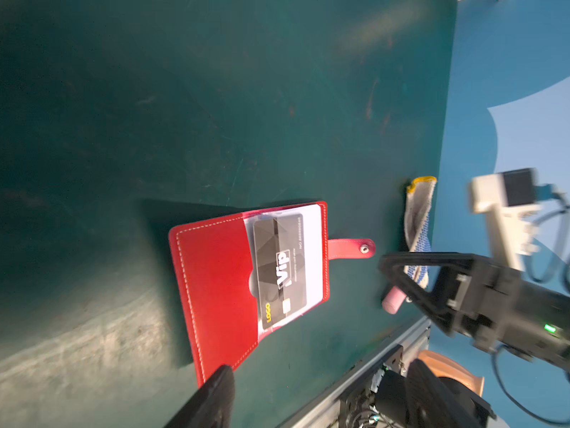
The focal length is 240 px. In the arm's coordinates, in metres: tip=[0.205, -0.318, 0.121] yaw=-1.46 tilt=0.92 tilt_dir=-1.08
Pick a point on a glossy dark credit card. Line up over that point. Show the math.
Glossy dark credit card: at (280, 270)
Going straight down, the gripper lands at: (204, 292)
Error right in the image ≈ 0.064 m
Error up in the image ≈ -0.003 m
Image right, in the arm's axes = (cos(yaw), sin(yaw)) = (cos(-1.46), sin(-1.46)) = (0.111, -0.994)
Image up, in the arm's axes = (-sin(yaw), cos(yaw)) = (0.994, 0.111)
Move = error right × image right + error up × image up = 0.064 × (0.111, -0.994) + (-0.003) × (0.994, 0.111) = (0.004, -0.064) m
Goal = tip + move = (0.205, -0.318) + (0.004, -0.064) = (0.209, -0.382) m
Length of the move = √(0.004² + (-0.064)²) = 0.064 m
Lined up before moving (within 0.02 m)? 0.064 ≥ 0.02, so no
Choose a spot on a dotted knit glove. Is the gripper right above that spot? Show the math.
Dotted knit glove: at (420, 221)
Going straight down, the gripper lands at: (204, 292)
Error right in the image ≈ 0.329 m
Error up in the image ≈ 0.008 m
Image right, in the arm's axes = (cos(yaw), sin(yaw)) = (cos(-1.46), sin(-1.46)) = (0.111, -0.994)
Image up, in the arm's axes = (-sin(yaw), cos(yaw)) = (0.994, 0.111)
Move = error right × image right + error up × image up = 0.329 × (0.111, -0.994) + 0.008 × (0.994, 0.111) = (0.044, -0.326) m
Goal = tip + move = (0.205, -0.318) + (0.044, -0.326) = (0.249, -0.644) m
Length of the move = √(0.044² + (-0.326)²) = 0.329 m
Lined up (within 0.02 m)? 0.329 ≥ 0.02, so no
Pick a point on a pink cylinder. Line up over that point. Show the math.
Pink cylinder: at (394, 301)
Going straight down, the gripper lands at: (204, 292)
Error right in the image ≈ 0.286 m
Error up in the image ≈ -0.108 m
Image right, in the arm's axes = (cos(yaw), sin(yaw)) = (cos(-1.46), sin(-1.46)) = (0.111, -0.994)
Image up, in the arm's axes = (-sin(yaw), cos(yaw)) = (0.994, 0.111)
Move = error right × image right + error up × image up = 0.286 × (0.111, -0.994) + (-0.108) × (0.994, 0.111) = (-0.076, -0.296) m
Goal = tip + move = (0.205, -0.318) + (-0.076, -0.296) = (0.129, -0.614) m
Length of the move = √((-0.076)² + (-0.296)²) = 0.306 m
Lined up before moving (within 0.02 m)? 0.306 ≥ 0.02, so no
